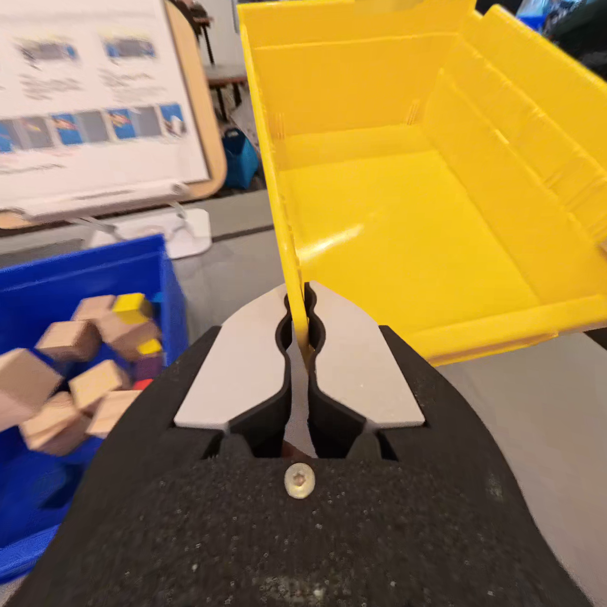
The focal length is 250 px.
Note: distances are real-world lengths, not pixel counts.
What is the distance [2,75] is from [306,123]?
1.198 feet

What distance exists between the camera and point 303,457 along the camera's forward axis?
24.5cm

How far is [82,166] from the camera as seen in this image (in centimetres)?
33.9

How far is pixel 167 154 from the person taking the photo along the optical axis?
1.182ft

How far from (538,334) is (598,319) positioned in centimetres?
4.1

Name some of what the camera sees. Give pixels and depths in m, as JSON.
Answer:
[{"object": "white stand", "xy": [184, 233], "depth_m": 0.513}, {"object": "blue box", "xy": [82, 262], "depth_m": 0.324}, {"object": "yellow box", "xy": [410, 229], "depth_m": 0.238}]

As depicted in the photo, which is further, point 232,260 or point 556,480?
point 232,260

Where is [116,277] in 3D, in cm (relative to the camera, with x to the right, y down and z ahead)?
(-25.7, -3.6, 35.1)

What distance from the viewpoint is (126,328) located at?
0.975 feet

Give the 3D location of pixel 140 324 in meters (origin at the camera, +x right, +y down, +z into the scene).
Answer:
(-0.193, 0.025, 0.300)

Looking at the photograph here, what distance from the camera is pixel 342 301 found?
109 mm

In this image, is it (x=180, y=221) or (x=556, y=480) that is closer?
(x=556, y=480)

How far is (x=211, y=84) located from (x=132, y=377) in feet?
7.095

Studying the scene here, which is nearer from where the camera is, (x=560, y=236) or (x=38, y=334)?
(x=560, y=236)

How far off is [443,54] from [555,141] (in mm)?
154

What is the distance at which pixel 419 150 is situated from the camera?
0.932 feet

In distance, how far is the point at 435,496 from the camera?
0.153 feet

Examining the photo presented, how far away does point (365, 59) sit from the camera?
243 millimetres
